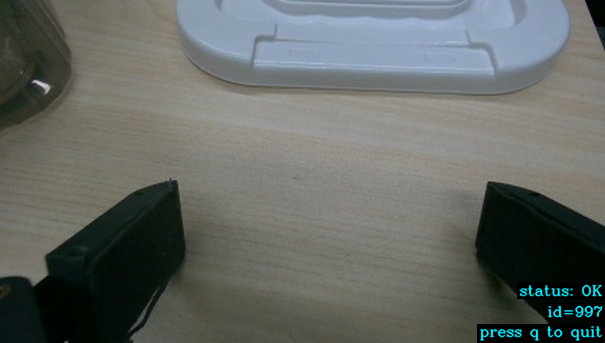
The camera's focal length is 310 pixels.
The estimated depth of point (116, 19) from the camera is 0.148 m.
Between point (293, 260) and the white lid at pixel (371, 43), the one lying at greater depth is the white lid at pixel (371, 43).
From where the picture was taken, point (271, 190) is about 0.107 m away.
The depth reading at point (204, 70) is 0.130 m.
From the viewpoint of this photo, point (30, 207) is 0.104 m away.
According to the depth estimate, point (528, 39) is 0.123 m from the camera.
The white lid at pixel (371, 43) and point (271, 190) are 0.072 m apart.
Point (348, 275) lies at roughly 0.094 m from the camera.
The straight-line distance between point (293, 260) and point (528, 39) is 0.126 m.
